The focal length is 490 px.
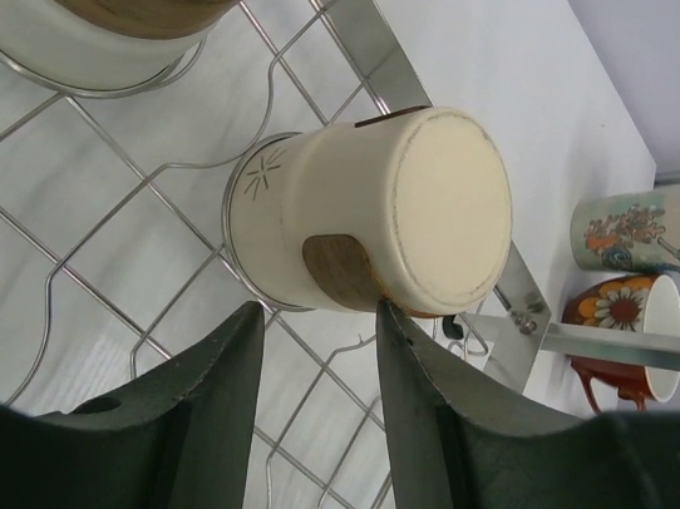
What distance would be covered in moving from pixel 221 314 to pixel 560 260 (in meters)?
0.364

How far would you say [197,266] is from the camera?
236 mm

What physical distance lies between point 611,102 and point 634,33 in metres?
0.079

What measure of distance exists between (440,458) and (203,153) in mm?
205

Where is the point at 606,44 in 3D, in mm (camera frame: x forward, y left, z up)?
(540, -296, 233)

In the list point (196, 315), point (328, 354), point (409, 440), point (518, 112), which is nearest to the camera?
point (409, 440)

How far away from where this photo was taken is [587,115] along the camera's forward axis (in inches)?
20.86

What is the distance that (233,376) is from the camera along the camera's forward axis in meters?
0.098

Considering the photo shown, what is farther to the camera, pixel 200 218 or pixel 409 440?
pixel 200 218

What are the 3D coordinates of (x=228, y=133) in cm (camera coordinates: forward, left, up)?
(24.7, 5.6, 6.1)

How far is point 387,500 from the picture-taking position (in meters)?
0.318

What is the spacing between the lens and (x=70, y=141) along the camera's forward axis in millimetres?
200

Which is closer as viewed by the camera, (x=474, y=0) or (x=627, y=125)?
(x=474, y=0)

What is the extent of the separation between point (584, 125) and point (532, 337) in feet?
1.036

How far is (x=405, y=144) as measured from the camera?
0.142m

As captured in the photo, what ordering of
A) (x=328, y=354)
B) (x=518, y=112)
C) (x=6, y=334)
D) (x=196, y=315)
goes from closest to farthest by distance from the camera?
(x=6, y=334), (x=196, y=315), (x=328, y=354), (x=518, y=112)

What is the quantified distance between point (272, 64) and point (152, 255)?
0.118m

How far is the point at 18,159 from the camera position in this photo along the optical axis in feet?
0.614

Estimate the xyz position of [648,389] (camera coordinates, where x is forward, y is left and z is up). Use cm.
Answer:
(41.6, -25.9, -11.3)

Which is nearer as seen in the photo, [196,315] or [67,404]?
[67,404]

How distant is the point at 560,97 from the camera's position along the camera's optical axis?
0.489m

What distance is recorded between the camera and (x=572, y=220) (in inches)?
19.62

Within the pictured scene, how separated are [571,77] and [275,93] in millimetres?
379
